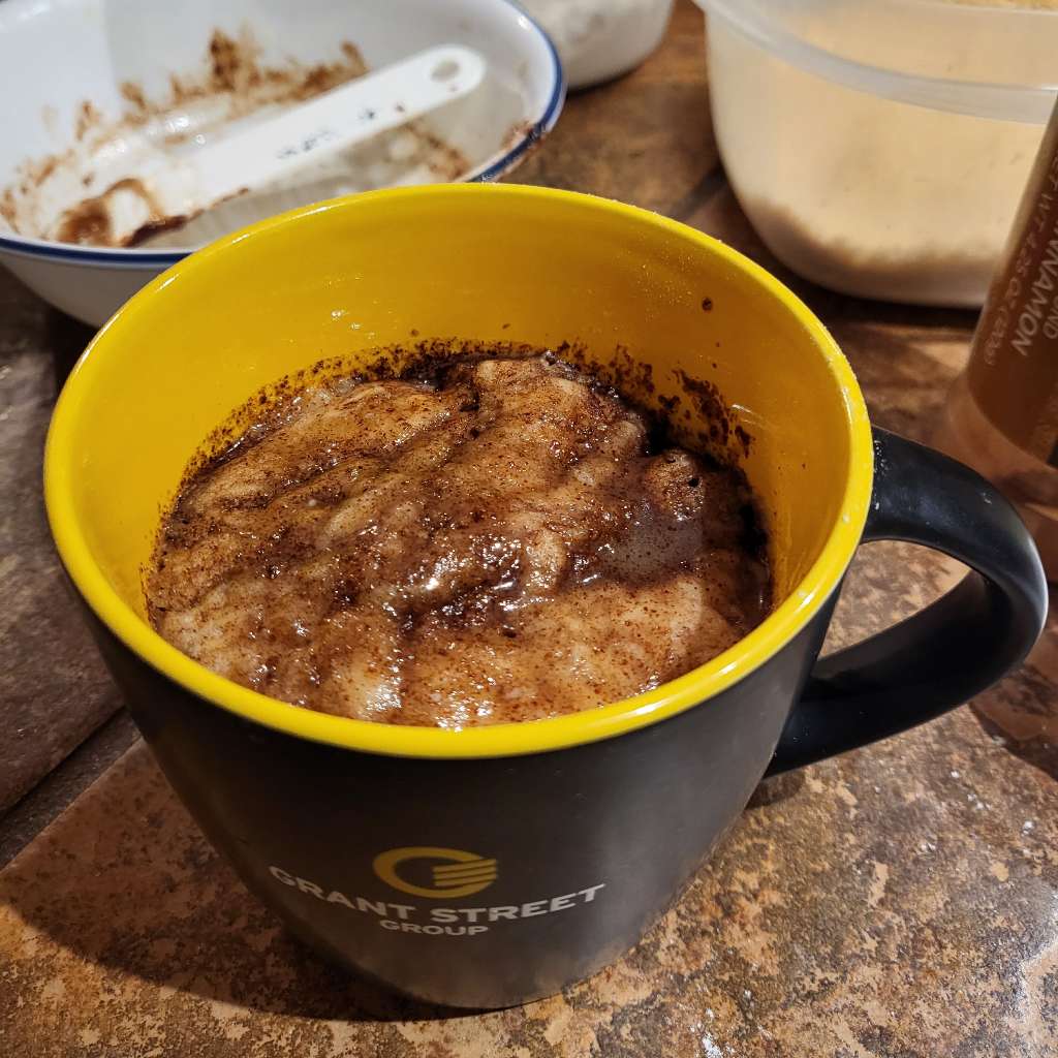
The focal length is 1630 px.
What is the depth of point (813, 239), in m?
0.336
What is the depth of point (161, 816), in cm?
25.0
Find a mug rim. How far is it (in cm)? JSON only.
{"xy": [470, 737], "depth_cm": 16.9}
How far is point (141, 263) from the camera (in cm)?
28.9
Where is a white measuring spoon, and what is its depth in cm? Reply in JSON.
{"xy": [274, 146], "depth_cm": 34.8}
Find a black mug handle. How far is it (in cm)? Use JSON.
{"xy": [934, 631], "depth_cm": 22.5}
